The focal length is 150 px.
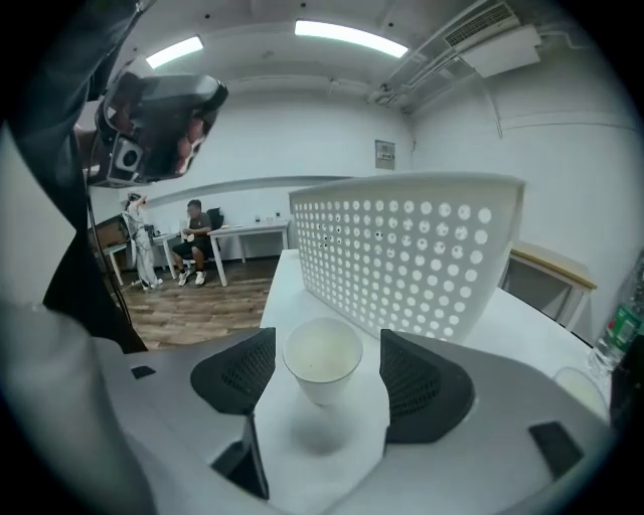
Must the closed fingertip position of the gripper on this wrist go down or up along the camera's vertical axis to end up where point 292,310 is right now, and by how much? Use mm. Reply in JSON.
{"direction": "down", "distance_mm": 52}

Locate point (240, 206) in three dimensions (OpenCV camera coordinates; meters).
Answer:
(-1.447, -0.889, 2.422)

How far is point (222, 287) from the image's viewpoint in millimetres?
1835

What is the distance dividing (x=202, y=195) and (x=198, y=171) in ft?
1.43

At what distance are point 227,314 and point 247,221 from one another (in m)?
1.75

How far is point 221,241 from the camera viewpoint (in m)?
2.55

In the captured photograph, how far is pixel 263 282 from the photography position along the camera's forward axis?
6.537 ft

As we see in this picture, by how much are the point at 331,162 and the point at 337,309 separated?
2.74 meters

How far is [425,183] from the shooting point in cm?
10.9

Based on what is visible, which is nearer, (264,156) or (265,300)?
(265,300)

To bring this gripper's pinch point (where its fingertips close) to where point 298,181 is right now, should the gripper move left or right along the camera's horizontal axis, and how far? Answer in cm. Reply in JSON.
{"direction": "left", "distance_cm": 42.3}

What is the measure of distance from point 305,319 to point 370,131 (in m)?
3.31

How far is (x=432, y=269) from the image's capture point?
12.7cm

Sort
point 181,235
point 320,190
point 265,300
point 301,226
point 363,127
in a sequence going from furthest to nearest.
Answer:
point 363,127 > point 181,235 > point 265,300 > point 301,226 > point 320,190

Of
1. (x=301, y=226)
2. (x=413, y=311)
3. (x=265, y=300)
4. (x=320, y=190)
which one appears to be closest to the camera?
(x=413, y=311)

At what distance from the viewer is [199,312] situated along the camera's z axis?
51.56 inches

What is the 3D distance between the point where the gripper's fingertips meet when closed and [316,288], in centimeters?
20.7

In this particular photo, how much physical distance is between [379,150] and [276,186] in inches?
80.42

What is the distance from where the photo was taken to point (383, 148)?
2427 millimetres

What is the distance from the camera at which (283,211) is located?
2.59 m

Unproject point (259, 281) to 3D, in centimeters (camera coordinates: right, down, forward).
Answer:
(-89.0, 33.6, 201.1)

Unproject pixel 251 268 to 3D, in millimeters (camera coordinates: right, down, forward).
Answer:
(-1225, 188, 2442)

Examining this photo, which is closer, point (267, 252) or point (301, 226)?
point (301, 226)

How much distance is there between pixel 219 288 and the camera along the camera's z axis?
5.935 ft

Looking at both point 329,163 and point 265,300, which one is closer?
point 265,300

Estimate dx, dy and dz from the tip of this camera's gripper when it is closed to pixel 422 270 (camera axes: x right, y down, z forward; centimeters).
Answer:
(10.5, -4.0, 2.9)

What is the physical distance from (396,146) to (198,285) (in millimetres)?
4231
